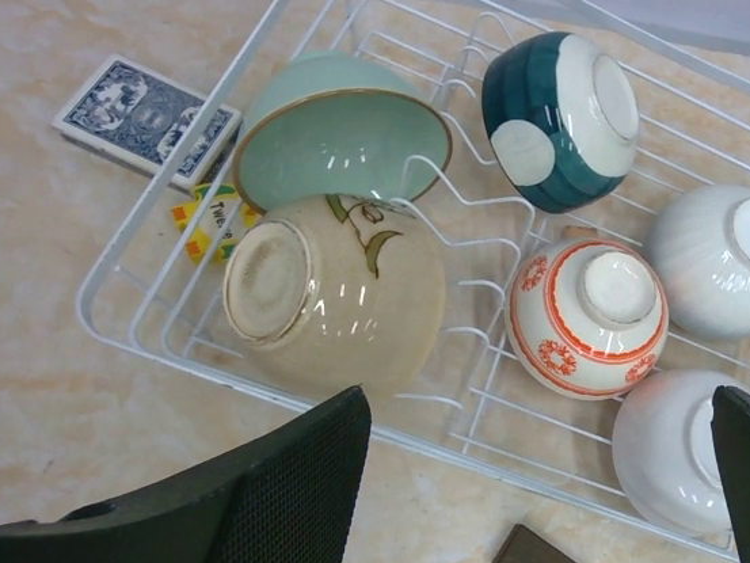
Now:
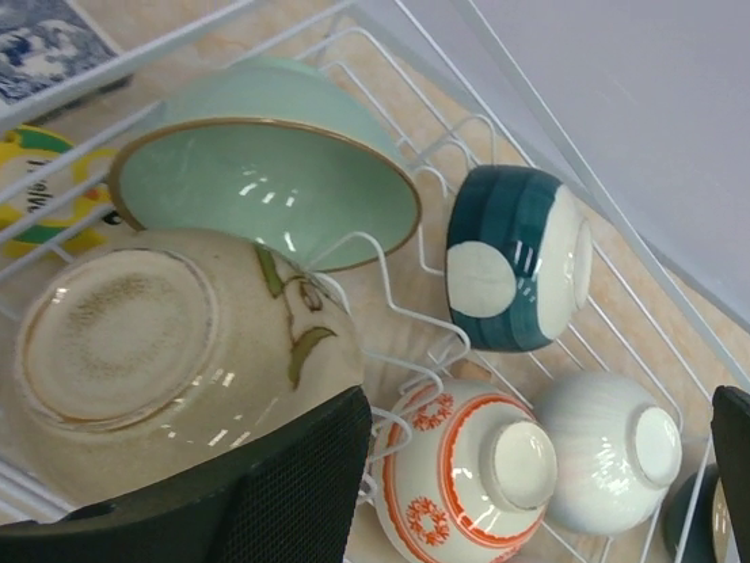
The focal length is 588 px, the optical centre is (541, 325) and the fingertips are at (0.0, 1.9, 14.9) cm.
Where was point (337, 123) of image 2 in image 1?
[351, 81]
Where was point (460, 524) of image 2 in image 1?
[582, 351]
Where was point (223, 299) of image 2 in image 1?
[308, 235]
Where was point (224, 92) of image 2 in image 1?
[270, 95]
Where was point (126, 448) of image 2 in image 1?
[294, 345]
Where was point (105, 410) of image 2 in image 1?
[274, 327]
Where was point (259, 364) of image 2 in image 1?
[346, 268]
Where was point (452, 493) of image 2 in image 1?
[565, 329]
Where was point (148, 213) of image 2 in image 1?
[268, 203]
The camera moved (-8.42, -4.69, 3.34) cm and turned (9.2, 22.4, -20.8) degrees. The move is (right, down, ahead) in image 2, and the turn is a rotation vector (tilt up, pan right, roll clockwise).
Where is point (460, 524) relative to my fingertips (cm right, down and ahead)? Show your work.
Same point in image 1: (582, 351)
Lens distortion: small
Corrected for the turn = (582, 351) rotated by (-9.2, -22.4, 20.8) degrees = (317, 420)
Parallax in x = 317 - 460 = -143 px
Pixels from centre = 317 - 541 = -224 px
Depth = (focal length * move right - pixels from centre * move ahead) / parallax = (588 * (-8.42) - (-224) * 3.34) / (-143) = (-4950.96 - (-748.16)) / (-143) = -4202.8 / (-143) = 29.4 cm
Right of the camera = (x - centre x) * depth / focal length = (460 - 541) * 29.4 / 588 = -4.0 cm
Down from the camera = (y - centre y) * depth / focal length = (524 - 325) * 29.4 / 588 = 9.9 cm
Offset = (right, down, depth) - fingertips = (-4.0, 9.9, 29.4) - (0.0, 1.9, 14.9) = (-4.0, 8.0, 14.5) cm
Would closing now pinch that exact spot? no
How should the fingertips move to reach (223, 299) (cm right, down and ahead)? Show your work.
Same point in image 1: (308, 235)
Lens distortion: small
Corrected for the turn = (308, 235) rotated by (-9.2, -22.4, 20.8) degrees = (39, 175)
Parallax in x = 39 - 223 = -184 px
Pixels from centre = 39 - 541 = -502 px
Depth = (focal length * move right - pixels from centre * move ahead) / parallax = (588 * (-8.42) - (-502) * 3.34) / (-184) = (-4950.96 - (-1676.68)) / (-184) = -3274.28 / (-184) = 17.8 cm
Right of the camera = (x - centre x) * depth / focal length = (223 - 541) * 17.8 / 588 = -9.6 cm
Down from the camera = (y - centre y) * depth / focal length = (299 - 325) * 17.8 / 588 = -0.8 cm
Offset = (right, down, depth) - fingertips = (-9.6, -0.8, 17.8) - (0.0, 1.9, 14.9) = (-9.6, -2.7, 2.9) cm
Would closing now pinch that exact spot? no
